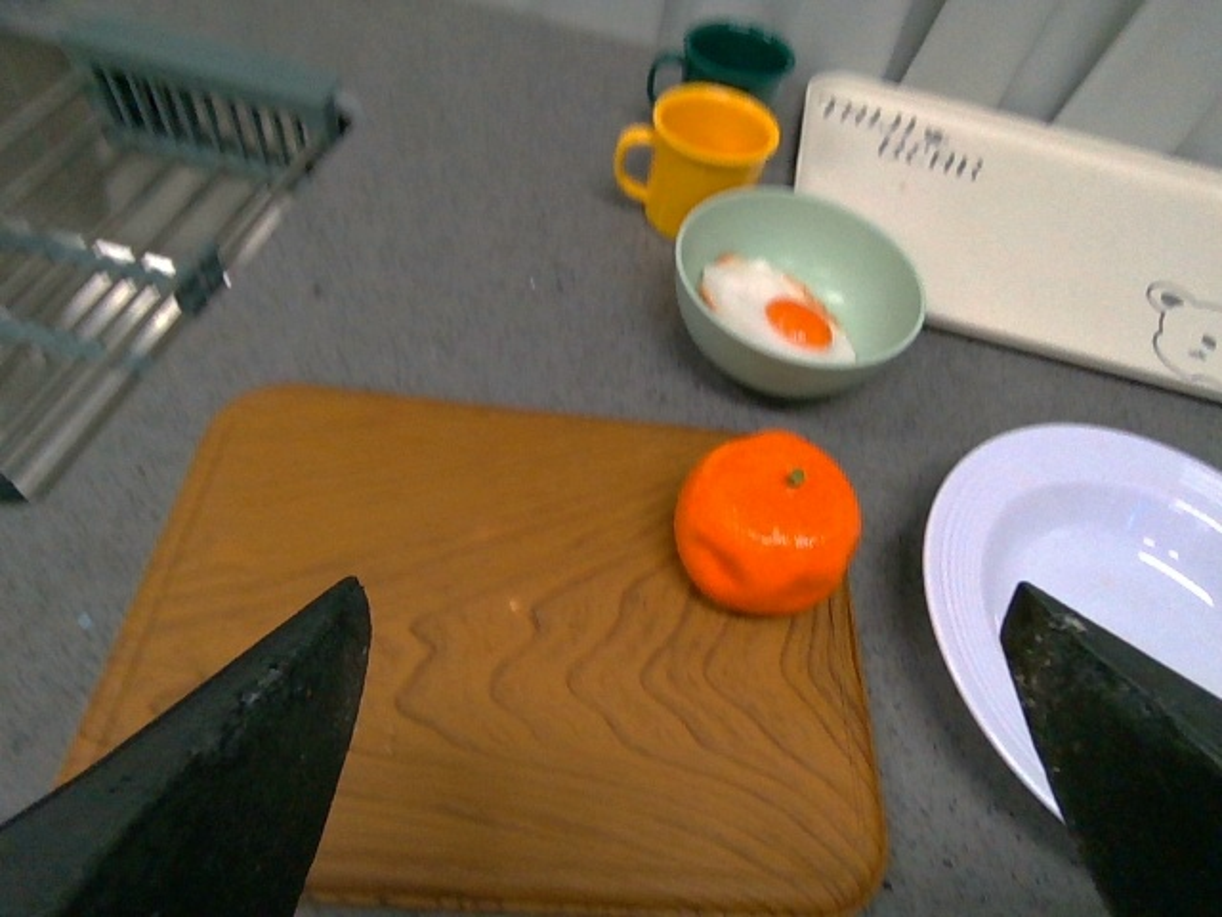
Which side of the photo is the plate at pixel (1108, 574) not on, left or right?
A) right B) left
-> B)
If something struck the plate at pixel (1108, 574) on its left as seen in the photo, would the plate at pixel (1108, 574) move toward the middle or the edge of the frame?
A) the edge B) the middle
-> A)
